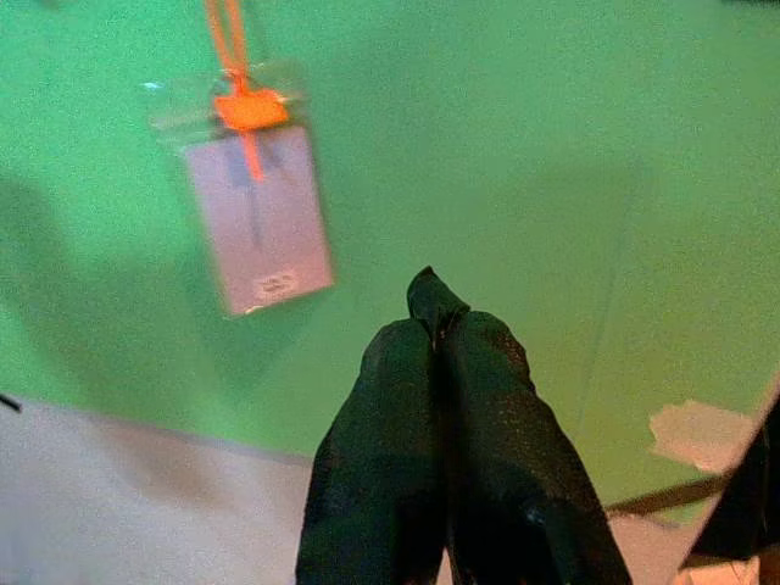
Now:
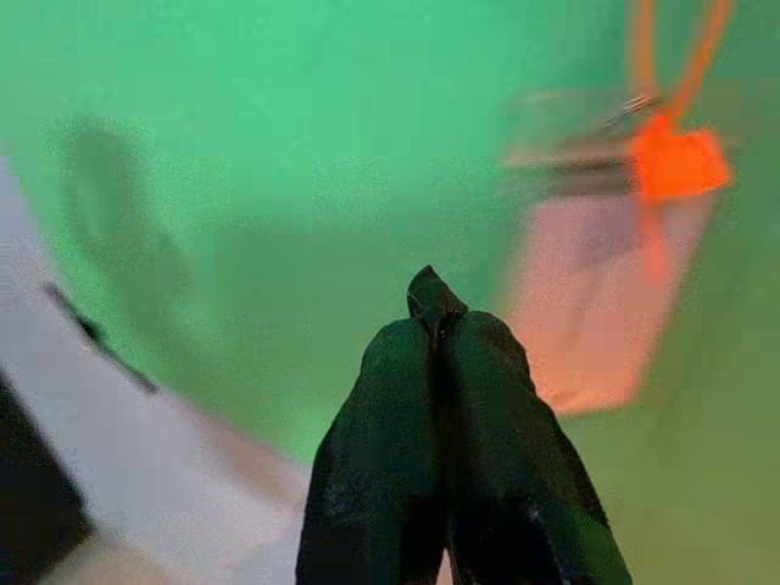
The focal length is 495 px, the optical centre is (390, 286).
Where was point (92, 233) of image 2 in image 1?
out of view
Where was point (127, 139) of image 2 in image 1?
out of view
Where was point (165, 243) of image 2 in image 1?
[6, 272]
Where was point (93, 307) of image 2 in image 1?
out of view
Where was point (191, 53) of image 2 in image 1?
out of view
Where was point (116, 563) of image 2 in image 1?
out of view
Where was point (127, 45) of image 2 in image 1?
out of view
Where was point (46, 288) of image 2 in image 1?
out of view
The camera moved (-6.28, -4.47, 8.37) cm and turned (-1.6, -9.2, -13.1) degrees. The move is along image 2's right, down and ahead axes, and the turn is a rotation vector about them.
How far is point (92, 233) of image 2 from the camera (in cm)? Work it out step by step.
Same point in image 1: out of view, so can't triangulate
Depth ≈ 30.7 cm
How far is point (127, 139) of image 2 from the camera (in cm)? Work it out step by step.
Same point in image 1: out of view, so can't triangulate
Depth ≈ 24.3 cm
